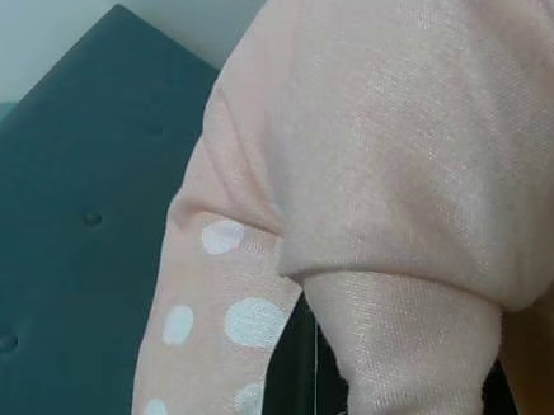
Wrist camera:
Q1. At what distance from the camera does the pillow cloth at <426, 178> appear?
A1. 2.5 inches

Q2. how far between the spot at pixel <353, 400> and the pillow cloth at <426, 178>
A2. 1.1 inches

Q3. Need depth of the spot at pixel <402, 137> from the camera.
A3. 2.6 inches

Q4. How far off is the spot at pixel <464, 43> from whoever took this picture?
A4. 2.6 inches

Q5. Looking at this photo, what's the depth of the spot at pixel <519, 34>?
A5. 2.6 inches

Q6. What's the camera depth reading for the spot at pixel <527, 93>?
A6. 2.5 inches

